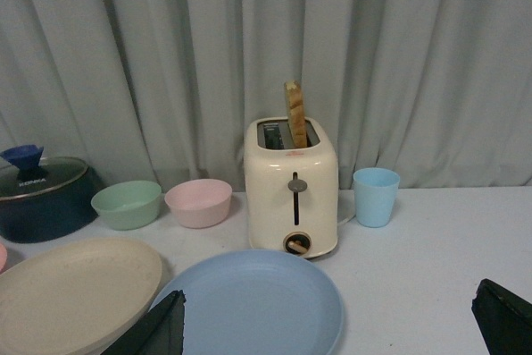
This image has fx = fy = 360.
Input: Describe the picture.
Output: A toaster with bread sticking out stands on a white table with plates, bowls, a cup and a lidded pot, in front of a pale curtain.
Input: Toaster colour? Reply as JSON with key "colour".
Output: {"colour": "cream"}
Input: lateral offset of the blue plate near (254, 319) from the gripper fingers? Use cm.
Output: Left 4.6cm.
Input: Please tell me if, in the camera image, the end effector must shift up or down to be aimed at the blue plate near (254, 319).
Output: Down.
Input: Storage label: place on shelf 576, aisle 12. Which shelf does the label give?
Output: The label gives shelf 576.
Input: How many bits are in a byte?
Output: Eight bits
